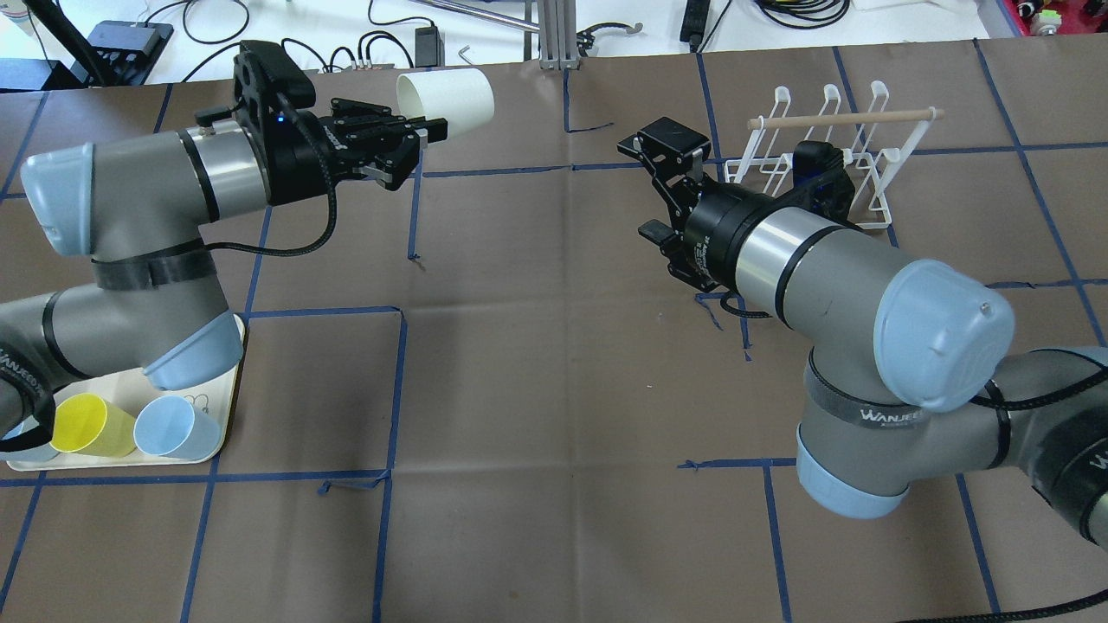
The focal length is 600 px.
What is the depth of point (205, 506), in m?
0.794
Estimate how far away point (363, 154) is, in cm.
53.8
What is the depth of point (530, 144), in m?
1.007
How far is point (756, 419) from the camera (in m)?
0.798
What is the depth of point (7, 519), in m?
0.799
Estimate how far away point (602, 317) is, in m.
0.870
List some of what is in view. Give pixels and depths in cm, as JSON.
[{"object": "aluminium frame post", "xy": [557, 18], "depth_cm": 97.0}, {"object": "black power adapter", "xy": [429, 45], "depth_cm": 120.8}]
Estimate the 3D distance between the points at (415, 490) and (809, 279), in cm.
58.6
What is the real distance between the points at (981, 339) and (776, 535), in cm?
50.0
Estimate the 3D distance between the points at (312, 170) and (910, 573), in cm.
78.7
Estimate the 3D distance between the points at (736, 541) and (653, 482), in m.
0.119
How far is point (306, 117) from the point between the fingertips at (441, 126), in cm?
13.9
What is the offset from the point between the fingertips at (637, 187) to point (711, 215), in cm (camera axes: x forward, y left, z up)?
-12.8, -3.7, -4.7
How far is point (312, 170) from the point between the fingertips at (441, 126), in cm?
15.1
